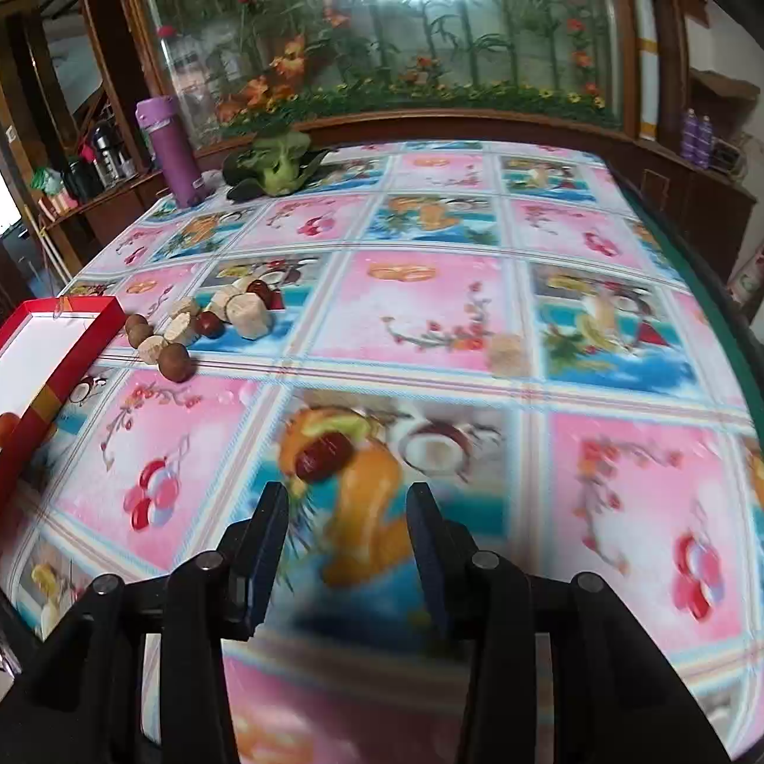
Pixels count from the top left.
Along whichever side is longest, how long is the red date at (329, 452)? [mm] Answer in a sentence.
Answer:
It comes to about 32 mm.
distance from camera to the purple flask at (156, 115)? [mm] Answer in a sentence.
Answer:
That's 384 mm.
Tell me the distance from the camera to the red date at (329, 452). [mm] Tell me briefly.
Answer:
Close to 178 mm.
